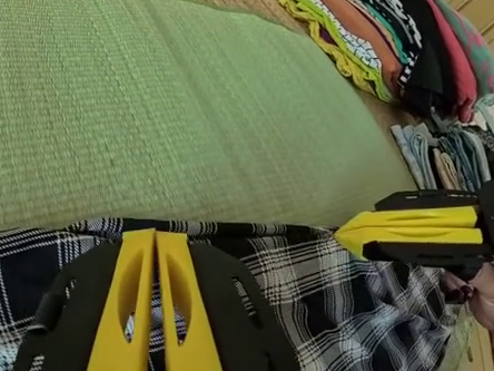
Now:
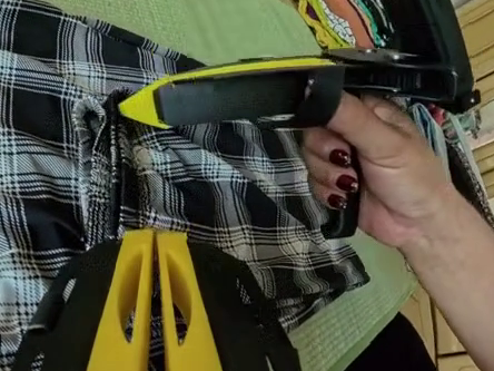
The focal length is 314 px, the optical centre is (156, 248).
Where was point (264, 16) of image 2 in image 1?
[283, 68]
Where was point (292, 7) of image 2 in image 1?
[303, 34]
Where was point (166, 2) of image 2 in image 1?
[173, 109]
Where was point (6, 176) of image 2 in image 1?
out of view
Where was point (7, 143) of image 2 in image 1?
out of view
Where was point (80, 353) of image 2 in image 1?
on the gripper
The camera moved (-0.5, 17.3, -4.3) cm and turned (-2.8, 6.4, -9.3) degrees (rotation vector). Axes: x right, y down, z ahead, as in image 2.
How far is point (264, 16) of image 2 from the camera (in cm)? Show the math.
In image 1: (283, 68)
Lens distortion: too large to triangulate
Estimated depth ≈ 50.8 cm
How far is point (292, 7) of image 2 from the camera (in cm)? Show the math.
In image 1: (303, 34)
Lens distortion: too large to triangulate
Estimated depth ≈ 64.2 cm
